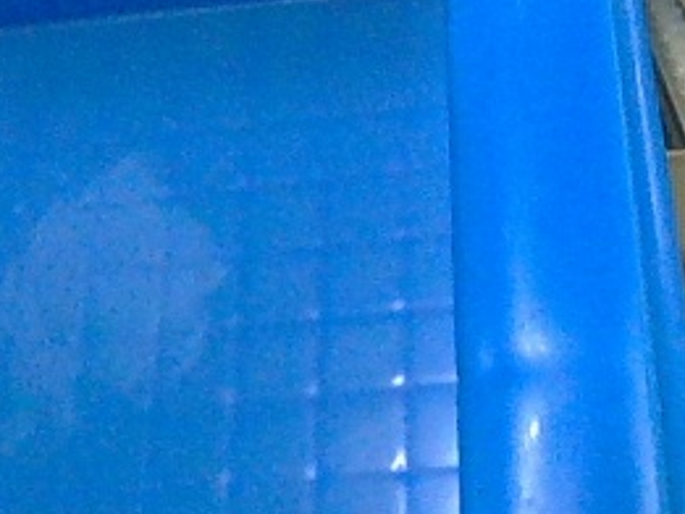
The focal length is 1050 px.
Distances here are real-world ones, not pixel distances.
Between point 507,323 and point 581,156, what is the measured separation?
0.056 ft

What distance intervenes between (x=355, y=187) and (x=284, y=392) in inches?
2.44

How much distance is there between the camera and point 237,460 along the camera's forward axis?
0.256 metres

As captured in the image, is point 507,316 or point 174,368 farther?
point 174,368

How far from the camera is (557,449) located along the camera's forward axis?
0.078 metres

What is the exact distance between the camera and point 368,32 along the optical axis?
12.35 inches

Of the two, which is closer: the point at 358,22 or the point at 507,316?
the point at 507,316

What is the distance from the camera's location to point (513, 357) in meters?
0.082

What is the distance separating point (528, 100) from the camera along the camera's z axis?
0.306 feet

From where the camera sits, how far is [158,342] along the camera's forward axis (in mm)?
277

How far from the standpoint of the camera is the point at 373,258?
11.02 inches

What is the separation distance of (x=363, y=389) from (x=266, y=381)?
25mm

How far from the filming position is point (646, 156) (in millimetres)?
95

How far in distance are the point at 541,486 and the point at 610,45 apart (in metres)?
0.041

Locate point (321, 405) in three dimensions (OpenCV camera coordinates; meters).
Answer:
(-0.005, 0.037, 0.260)

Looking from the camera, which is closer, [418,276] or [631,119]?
[631,119]

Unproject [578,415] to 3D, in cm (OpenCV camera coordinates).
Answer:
(1.8, 1.2, 7.9)

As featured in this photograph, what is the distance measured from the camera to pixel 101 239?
0.294 m

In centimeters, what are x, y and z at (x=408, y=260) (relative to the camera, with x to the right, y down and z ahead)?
(1.8, 0.1, 27.8)

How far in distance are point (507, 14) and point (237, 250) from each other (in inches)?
7.65

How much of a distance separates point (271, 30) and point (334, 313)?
0.095 metres
